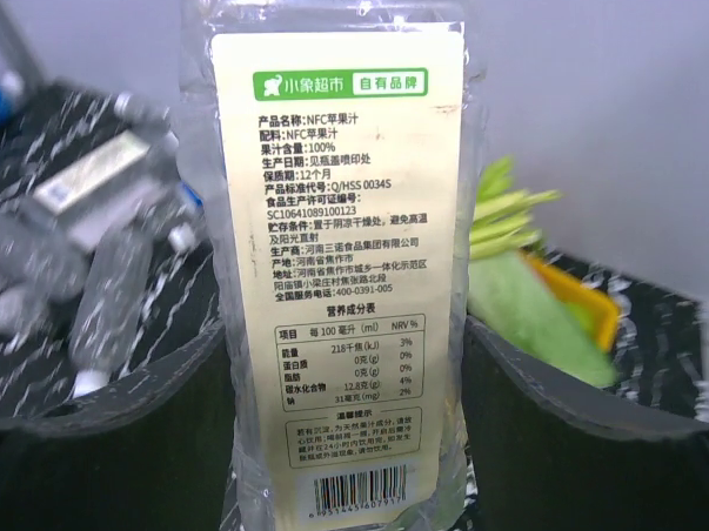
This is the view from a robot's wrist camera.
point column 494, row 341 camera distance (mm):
116
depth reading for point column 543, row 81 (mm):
491
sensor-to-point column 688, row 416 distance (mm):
554
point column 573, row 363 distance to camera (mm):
441
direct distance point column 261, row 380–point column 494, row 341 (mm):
61
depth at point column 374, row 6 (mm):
98
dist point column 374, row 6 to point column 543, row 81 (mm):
463
